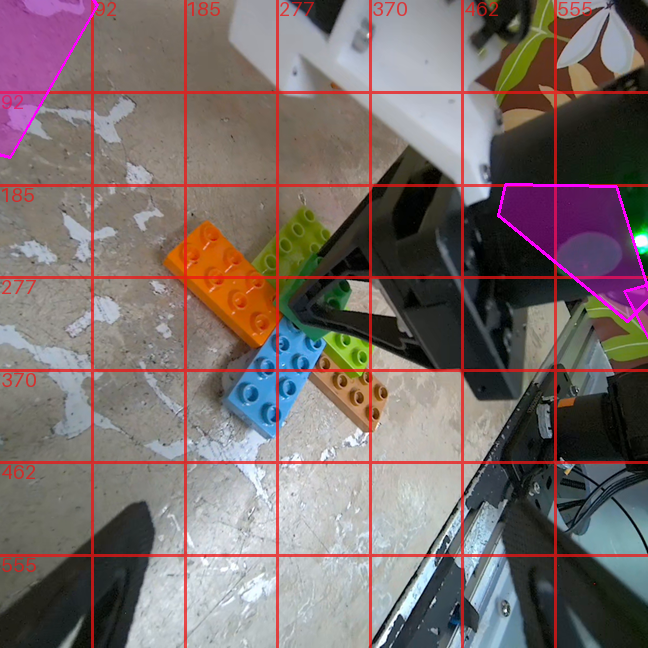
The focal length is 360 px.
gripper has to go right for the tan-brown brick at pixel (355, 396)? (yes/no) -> Yes
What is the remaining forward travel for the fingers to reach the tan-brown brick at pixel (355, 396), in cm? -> ~12.6 centimetres
